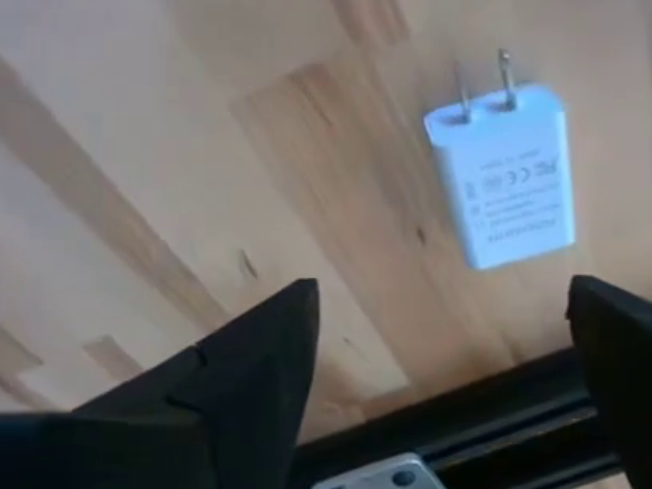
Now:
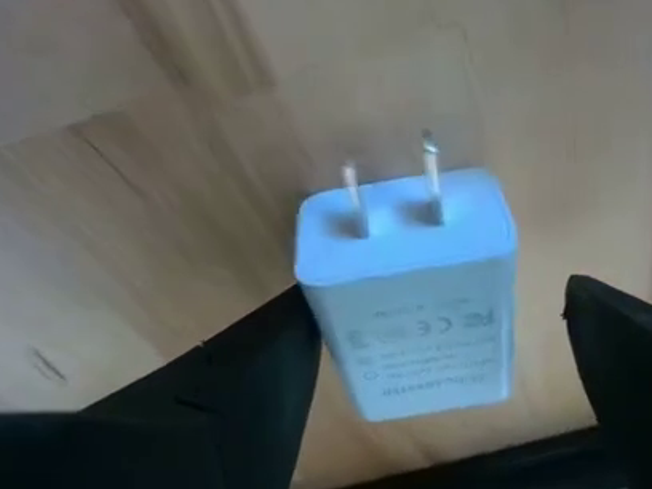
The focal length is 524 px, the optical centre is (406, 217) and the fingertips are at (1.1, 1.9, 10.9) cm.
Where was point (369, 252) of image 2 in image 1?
[472, 128]
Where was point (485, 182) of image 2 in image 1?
[540, 87]
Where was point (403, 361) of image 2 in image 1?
[500, 209]
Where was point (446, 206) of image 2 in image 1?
[518, 98]
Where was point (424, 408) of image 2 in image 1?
[516, 254]
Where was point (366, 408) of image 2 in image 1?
[478, 255]
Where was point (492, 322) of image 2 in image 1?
[555, 170]
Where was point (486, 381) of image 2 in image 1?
[556, 225]
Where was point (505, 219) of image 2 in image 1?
[555, 99]
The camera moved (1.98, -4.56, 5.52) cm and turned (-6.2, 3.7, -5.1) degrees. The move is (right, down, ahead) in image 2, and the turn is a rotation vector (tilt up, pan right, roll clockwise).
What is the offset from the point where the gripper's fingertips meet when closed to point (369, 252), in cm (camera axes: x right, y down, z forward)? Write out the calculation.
Match in image 1: (472, 128)
Lens distortion: small
Without the rotation = (472, 128) rotated by (6.2, -3.7, 5.1) degrees = (449, 74)
Disparity in y = 74 − 252 = -178 px
Pixels from centre = 74 − 217 = -143 px
Depth = (focal length × move down − pixels from centre × move ahead) / disparity = (524 × (-4.56) − (-143) × 5.52) / (-178) = (-2389.44 − (-789.36)) / (-178) = -1600.08 / (-178) = 9.0 cm
Right of the camera = (x − centre x) × depth / focal length = (369 − 406) × 9.0 / 524 = -0.6 cm
Down from the camera = (y − centre y) × depth / focal length = (252 − 217) × 9.0 / 524 = 0.6 cm
Offset = (right, down, depth) − fingertips = (-0.6, 0.6, 9.0) − (1.1, 1.9, 10.9) = (-1.7, -1.3, -1.9) cm
If I closed now, would that point be between the fingertips? no
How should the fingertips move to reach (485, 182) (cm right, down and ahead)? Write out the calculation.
Match in image 1: (540, 87)
Lens distortion: small
Without the rotation = (540, 87) rotated by (6.2, -3.7, 5.1) degrees = (522, 39)
Disparity in y = 39 − 182 = -143 px
Pixels from centre = 39 − 217 = -178 px
Depth = (focal length × move down − pixels from centre × move ahead) / disparity = (524 × (-4.56) − (-178) × 5.52) / (-143) = (-2389.44 − (-982.56)) / (-143) = -1406.88 / (-143) = 9.8 cm
Right of the camera = (x − centre x) × depth / focal length = (485 − 406) × 9.8 / 524 = 1.5 cm
Down from the camera = (y − centre y) × depth / focal length = (182 − 217) × 9.8 / 524 = -0.7 cm
Offset = (right, down, depth) − fingertips = (1.5, -0.7, 9.8) − (1.1, 1.9, 10.9) = (0.4, -2.6, -1.1) cm
If I closed now, would that point be between the fingertips? no
